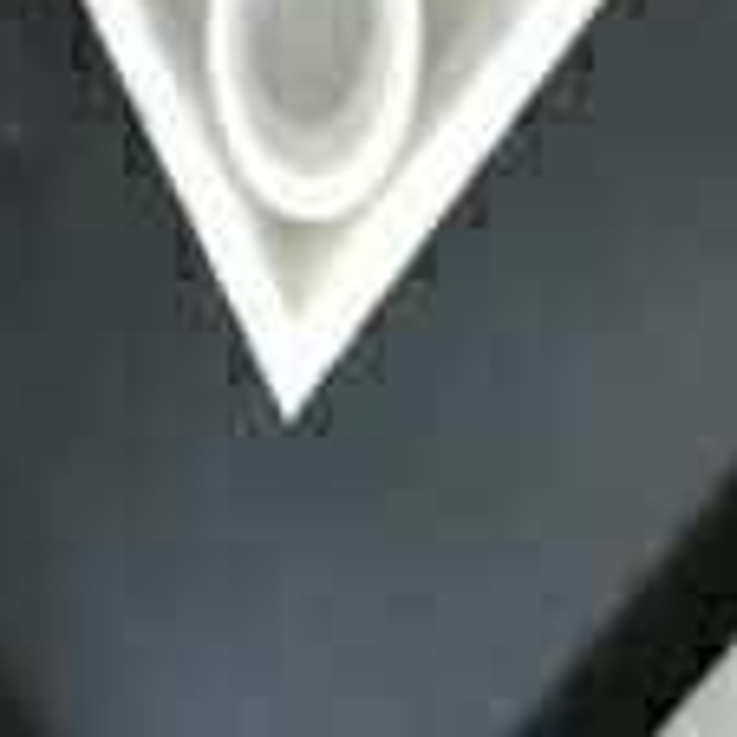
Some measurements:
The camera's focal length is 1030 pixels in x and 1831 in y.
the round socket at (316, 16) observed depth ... 7.1 in
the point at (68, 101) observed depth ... 7.1 in
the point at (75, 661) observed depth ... 7.8 in
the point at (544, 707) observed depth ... 8.4 in
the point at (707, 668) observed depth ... 8.4 in
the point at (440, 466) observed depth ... 7.9 in
